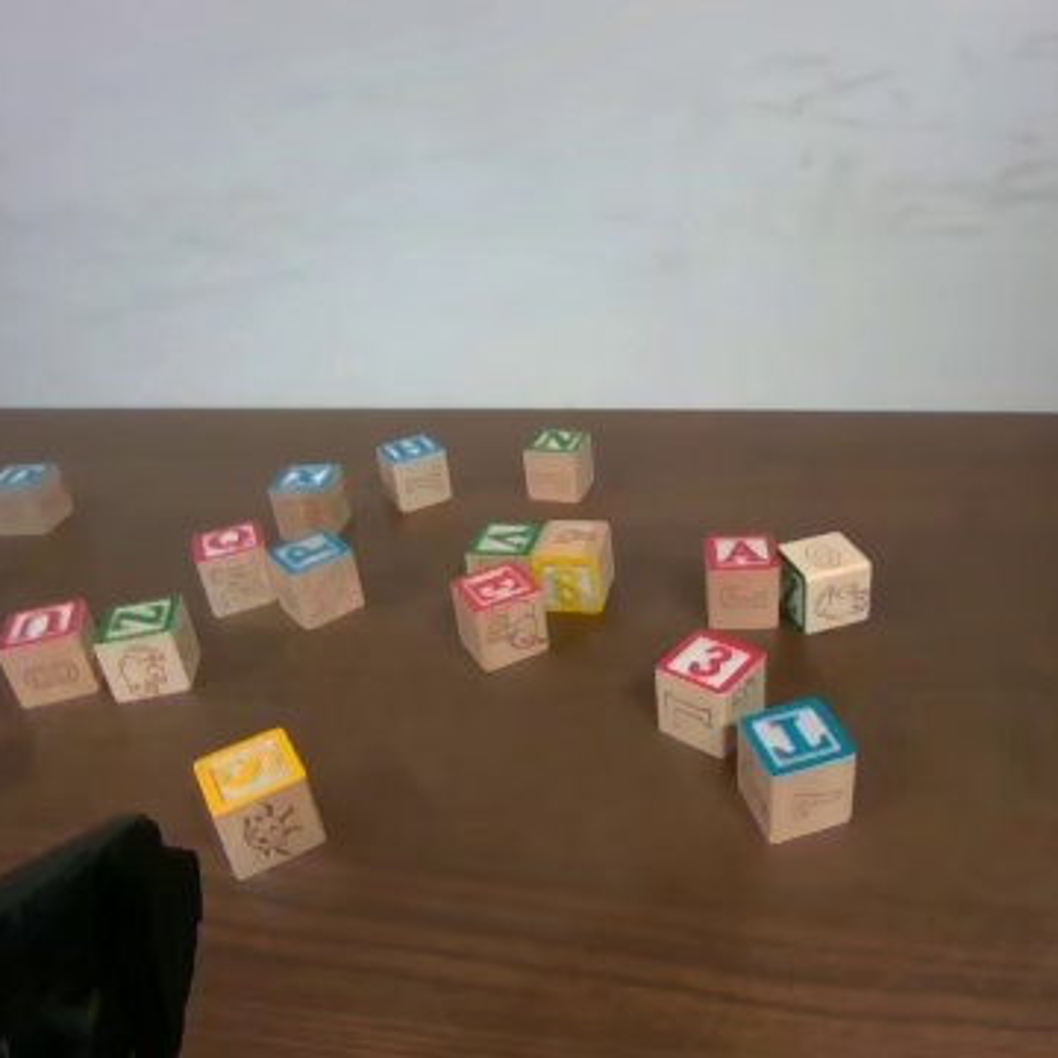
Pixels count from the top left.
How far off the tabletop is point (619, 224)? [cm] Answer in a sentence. It's 12.0 cm up.
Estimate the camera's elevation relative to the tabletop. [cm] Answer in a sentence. It's 24.8 cm up.
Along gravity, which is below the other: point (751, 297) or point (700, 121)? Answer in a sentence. Point (751, 297) is lower.
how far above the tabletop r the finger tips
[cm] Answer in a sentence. The drop is 17.1 cm.
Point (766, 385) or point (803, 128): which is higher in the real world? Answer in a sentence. Point (803, 128) is higher.
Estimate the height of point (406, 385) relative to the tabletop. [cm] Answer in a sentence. It's 1.7 cm up.
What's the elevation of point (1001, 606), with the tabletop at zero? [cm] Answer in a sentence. It's 0.0 cm up.
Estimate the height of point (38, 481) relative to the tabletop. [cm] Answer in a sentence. Its height is 2.7 cm.
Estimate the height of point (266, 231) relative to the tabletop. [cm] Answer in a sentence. Its height is 12.2 cm.
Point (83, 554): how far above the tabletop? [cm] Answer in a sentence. Its height is 0.0 cm.
